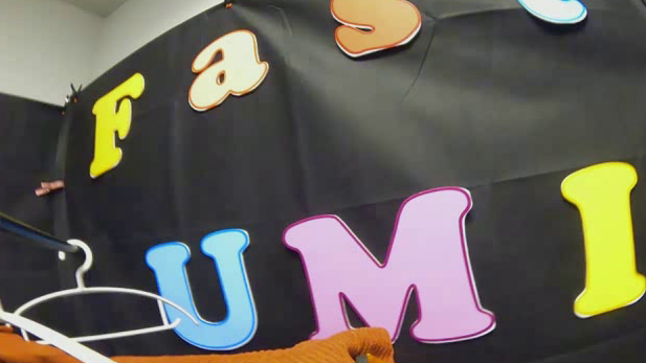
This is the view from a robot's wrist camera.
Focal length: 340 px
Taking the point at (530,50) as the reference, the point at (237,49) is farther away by 9.9 in.
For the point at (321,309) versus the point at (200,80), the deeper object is the point at (200,80).
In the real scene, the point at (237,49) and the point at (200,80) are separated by 5.0 in, point to point.
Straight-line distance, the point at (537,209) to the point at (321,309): 16.4 in.
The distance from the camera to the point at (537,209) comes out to 17.8 in.
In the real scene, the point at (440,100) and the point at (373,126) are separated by 5.3 in, point to point.
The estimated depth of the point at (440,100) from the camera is 22.0 in.
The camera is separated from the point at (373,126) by 23.3 in.
